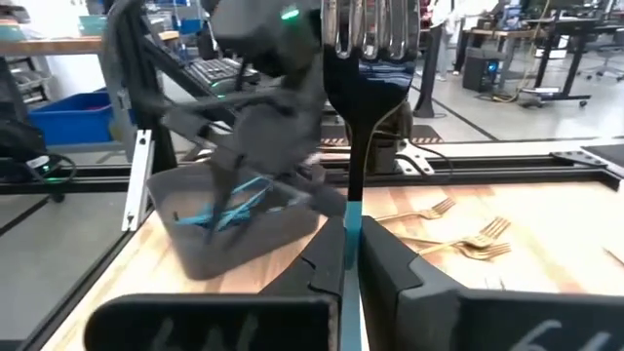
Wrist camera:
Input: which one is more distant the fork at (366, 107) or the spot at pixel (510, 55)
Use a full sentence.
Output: Comparing how far the fork at (366, 107) and the spot at pixel (510, 55) are from the camera, the farther is the spot at pixel (510, 55).
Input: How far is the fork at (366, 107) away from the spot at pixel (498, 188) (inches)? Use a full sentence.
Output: The distance separating the fork at (366, 107) and the spot at pixel (498, 188) is roughly 20.4 in.
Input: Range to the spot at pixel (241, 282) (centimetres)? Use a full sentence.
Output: The range from the camera to the spot at pixel (241, 282) is 34.8 cm.
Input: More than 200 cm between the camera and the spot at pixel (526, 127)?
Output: Yes
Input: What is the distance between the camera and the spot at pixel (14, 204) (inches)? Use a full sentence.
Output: The estimated depth of the spot at pixel (14, 204) from the camera is 74.1 in.
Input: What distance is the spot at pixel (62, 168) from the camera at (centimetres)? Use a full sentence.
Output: From where the picture was taken, the spot at pixel (62, 168) is about 55.4 cm away.
